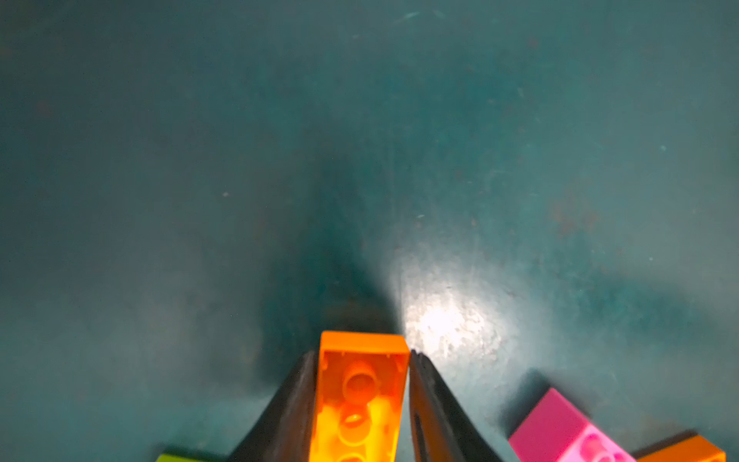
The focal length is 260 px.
What depth would a depth sensor at the camera report for the spot at pixel (345, 294)? Round it.
roughly 10 cm

I'm trying to tell which is farther from the camera, the spot at pixel (640, 448) or the spot at pixel (623, 60).
the spot at pixel (640, 448)

how far away is the spot at pixel (462, 184) from the camera in this shot
Round it.
roughly 10 cm

How far is the spot at pixel (462, 184) from the spot at pixel (345, 294)? Round it.
roughly 6 cm

Give me the depth of the spot at pixel (638, 90). Round it.
roughly 10 cm

